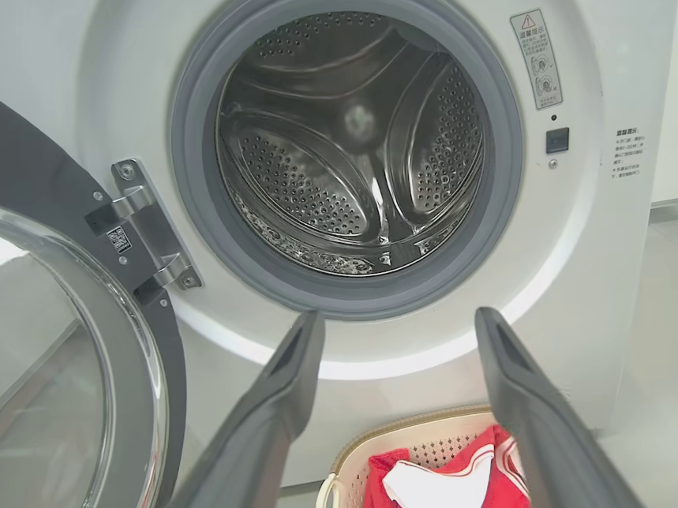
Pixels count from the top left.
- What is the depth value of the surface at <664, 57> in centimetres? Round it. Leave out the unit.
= 27
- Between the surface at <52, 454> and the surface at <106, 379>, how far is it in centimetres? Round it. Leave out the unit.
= 5
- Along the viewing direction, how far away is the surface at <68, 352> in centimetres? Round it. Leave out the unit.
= 27
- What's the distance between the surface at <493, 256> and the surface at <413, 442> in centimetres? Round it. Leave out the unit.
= 27
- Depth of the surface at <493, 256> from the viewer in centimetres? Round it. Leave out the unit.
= 39
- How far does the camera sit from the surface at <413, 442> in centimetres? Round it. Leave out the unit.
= 49
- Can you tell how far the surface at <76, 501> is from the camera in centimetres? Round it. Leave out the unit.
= 27
